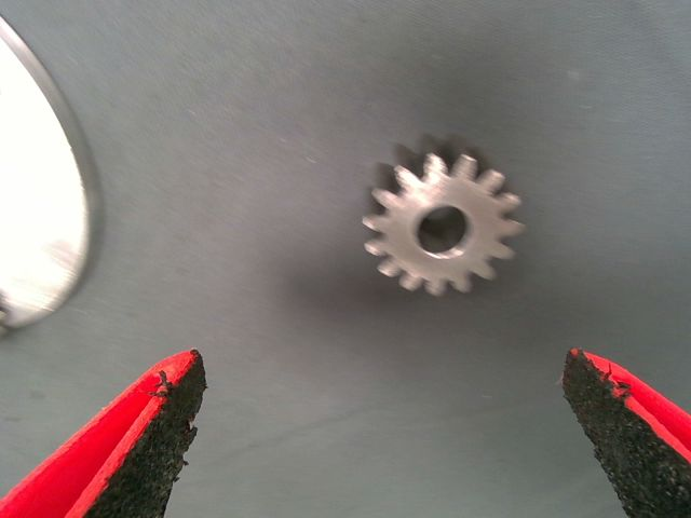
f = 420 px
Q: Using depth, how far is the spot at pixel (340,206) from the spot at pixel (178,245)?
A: approx. 0.060 meters
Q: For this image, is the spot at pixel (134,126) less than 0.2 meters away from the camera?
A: yes
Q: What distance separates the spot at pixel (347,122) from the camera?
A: approx. 0.122 meters
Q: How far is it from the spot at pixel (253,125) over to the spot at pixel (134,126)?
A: approx. 0.037 meters
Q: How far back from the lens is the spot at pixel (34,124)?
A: approx. 0.120 meters
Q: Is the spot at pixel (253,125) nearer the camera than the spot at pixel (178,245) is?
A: yes
